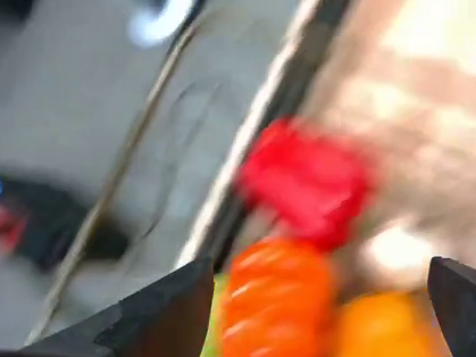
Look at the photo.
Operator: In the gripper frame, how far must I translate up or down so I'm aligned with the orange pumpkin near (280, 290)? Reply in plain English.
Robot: In the end effector frame, the vertical misalignment between the approach axis and the orange pumpkin near (280, 290) is 1.9 in down.
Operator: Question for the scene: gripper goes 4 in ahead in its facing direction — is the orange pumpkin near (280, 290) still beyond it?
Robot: No
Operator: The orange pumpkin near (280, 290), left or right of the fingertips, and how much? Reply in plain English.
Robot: The sideways correction needed to align the end effector with the orange pumpkin near (280, 290) is 0.6 in left.
